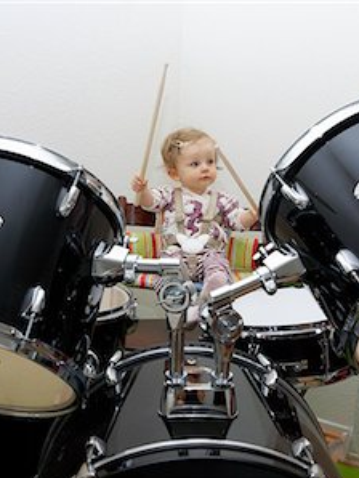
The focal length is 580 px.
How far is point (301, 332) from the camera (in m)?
1.243
